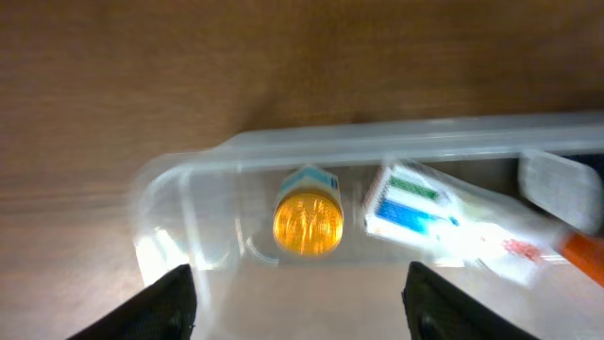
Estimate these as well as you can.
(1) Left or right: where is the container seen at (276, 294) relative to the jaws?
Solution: It's left for the container seen at (276, 294).
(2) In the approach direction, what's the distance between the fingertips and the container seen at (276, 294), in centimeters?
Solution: It's 11.6 centimeters.
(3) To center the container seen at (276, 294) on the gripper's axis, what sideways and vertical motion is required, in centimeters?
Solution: You'd move 2.2 centimeters to the left and 13.6 centimeters down.
